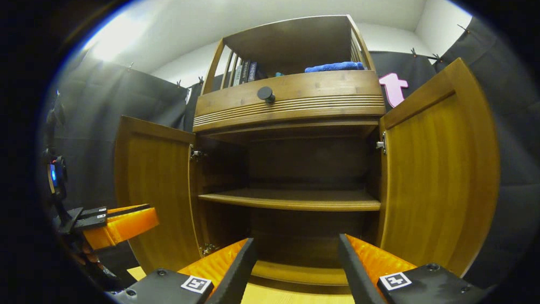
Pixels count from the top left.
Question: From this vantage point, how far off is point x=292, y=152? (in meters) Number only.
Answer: 0.830

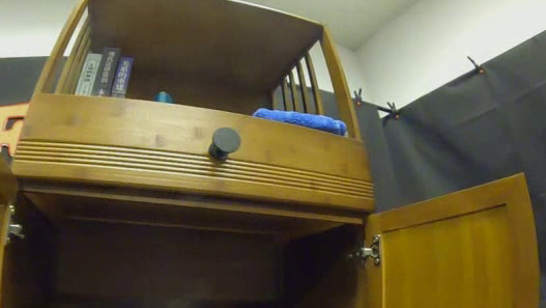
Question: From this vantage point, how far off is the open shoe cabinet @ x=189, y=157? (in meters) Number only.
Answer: 0.432

